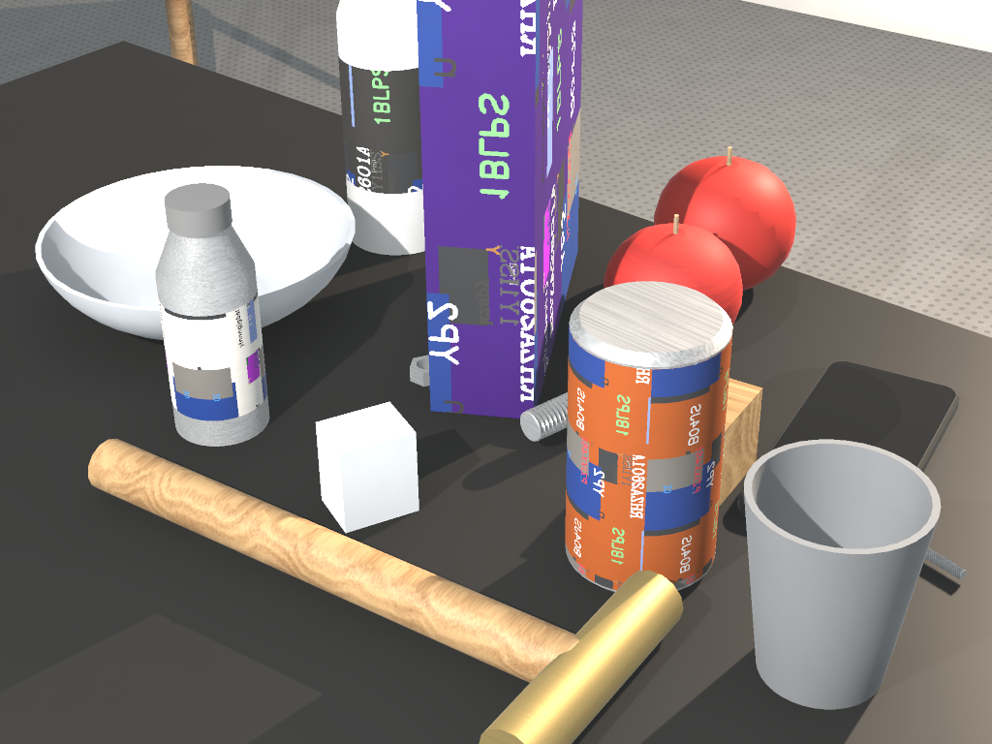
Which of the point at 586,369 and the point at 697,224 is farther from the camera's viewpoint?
the point at 697,224

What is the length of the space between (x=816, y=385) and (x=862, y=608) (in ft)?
0.780

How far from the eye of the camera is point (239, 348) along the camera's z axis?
0.779 meters

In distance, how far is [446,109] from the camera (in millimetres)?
738

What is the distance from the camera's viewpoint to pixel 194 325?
2.512 feet

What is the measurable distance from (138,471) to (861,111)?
226.2 centimetres

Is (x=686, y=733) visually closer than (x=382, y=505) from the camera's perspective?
Yes

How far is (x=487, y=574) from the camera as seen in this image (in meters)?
0.716

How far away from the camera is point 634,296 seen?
67.6cm

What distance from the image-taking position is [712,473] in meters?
0.680

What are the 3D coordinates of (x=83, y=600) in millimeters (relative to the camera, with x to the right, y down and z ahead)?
(-177, 98, 704)

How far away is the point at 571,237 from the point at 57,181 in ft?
1.163

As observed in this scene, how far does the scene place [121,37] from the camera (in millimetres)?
3142

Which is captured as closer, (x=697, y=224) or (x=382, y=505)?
(x=382, y=505)

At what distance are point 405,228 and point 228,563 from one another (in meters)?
0.298

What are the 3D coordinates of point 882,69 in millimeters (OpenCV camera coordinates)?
(699, -548, 2972)

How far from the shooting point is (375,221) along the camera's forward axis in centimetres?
96.1
